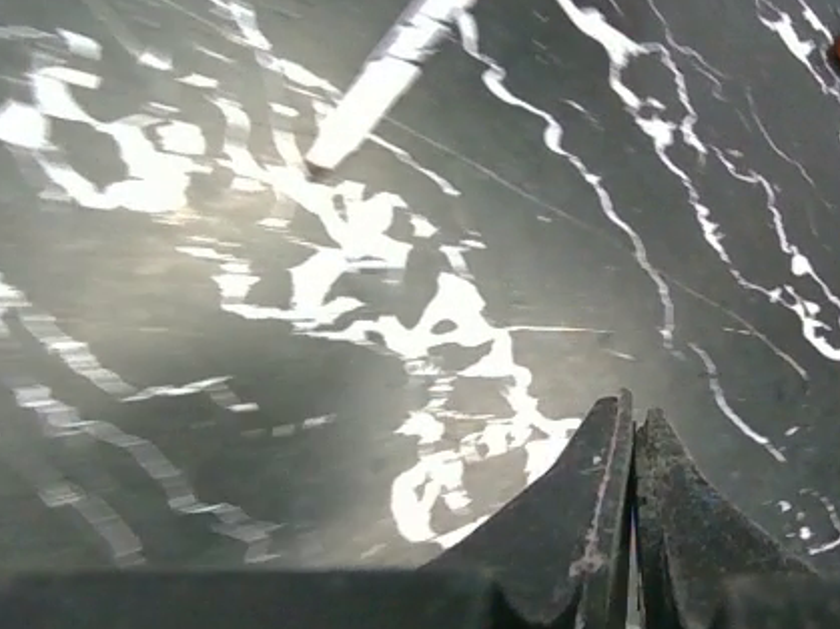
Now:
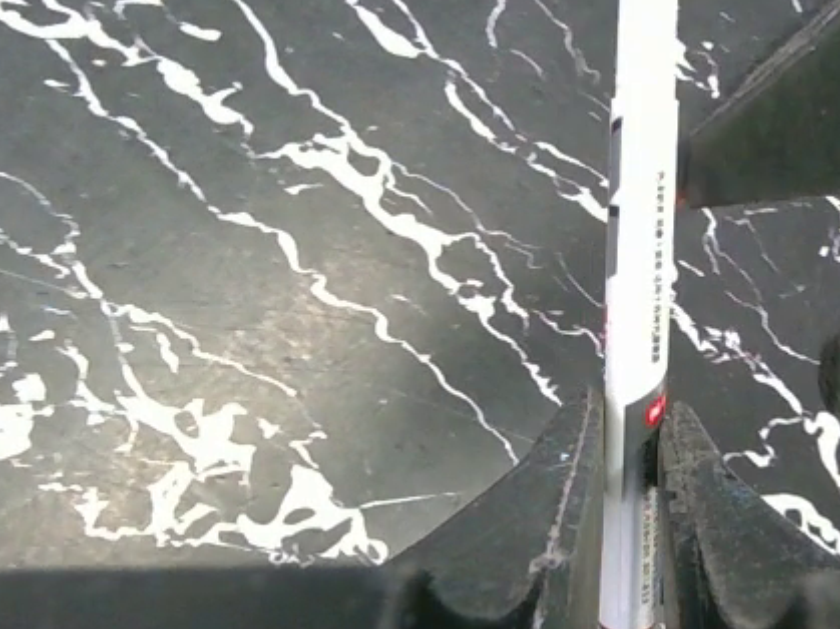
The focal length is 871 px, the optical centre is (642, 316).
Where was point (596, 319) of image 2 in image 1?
[774, 168]
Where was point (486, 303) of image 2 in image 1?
[664, 129]
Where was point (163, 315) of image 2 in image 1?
[330, 82]
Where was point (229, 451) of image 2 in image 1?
[381, 245]
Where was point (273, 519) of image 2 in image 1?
[417, 326]
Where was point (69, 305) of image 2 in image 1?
[227, 50]
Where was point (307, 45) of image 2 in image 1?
out of view
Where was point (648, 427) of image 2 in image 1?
moved
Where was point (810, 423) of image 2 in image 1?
out of view
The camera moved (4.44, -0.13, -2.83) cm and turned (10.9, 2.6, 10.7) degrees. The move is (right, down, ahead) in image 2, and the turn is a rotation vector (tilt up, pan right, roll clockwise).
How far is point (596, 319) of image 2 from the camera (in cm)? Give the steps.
In image 1: (774, 168)
Lens distortion: small
With the camera's turn undone = (774, 168) rotated by (-10.9, -2.6, -10.7) degrees = (718, 317)
Parallax in x = 718 − 596 = 122 px
Pixels from centre = 718 − 642 = 76 px
Depth = (focal length × move right − pixels from centre × move ahead) ÷ parallax = (871 × 4.44 − 76 × (-2.83)) ÷ 122 = (3867.24 − (-215.08)) ÷ 122 = 4082.32 ÷ 122 = 33.5 cm
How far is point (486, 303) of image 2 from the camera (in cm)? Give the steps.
In image 1: (664, 129)
Lens distortion: small
With the camera's turn undone = (664, 129) rotated by (-10.9, -2.6, -10.7) degrees = (605, 299)
Parallax in x = 605 − 486 = 119 px
Pixels from centre = 605 − 642 = -37 px
Depth = (focal length × move right − pixels from centre × move ahead) ÷ parallax = (871 × 4.44 − (-37) × (-2.83)) ÷ 119 = (3867.24 − 104.71) ÷ 119 = 3762.53 ÷ 119 = 31.6 cm
